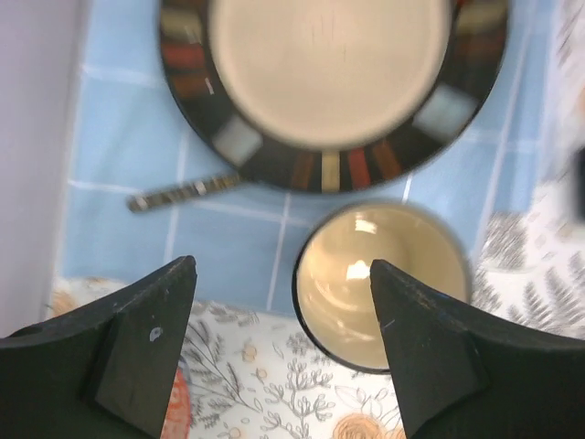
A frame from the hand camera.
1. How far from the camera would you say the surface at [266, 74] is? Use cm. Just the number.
24.7
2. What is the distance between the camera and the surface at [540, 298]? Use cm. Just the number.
25.7
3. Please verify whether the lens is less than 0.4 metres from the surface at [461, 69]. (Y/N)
Y
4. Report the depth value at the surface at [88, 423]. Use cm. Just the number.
7.3
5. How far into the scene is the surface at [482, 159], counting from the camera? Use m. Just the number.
0.245
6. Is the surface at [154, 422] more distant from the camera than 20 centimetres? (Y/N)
N
